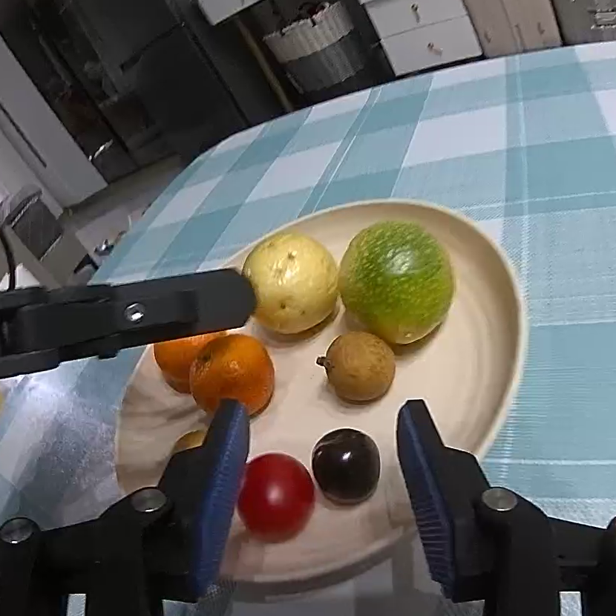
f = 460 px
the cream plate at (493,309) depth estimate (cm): 18
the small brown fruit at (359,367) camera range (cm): 17
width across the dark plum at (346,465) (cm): 2
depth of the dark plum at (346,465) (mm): 143
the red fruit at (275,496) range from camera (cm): 14
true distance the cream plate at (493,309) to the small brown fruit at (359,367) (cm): 6
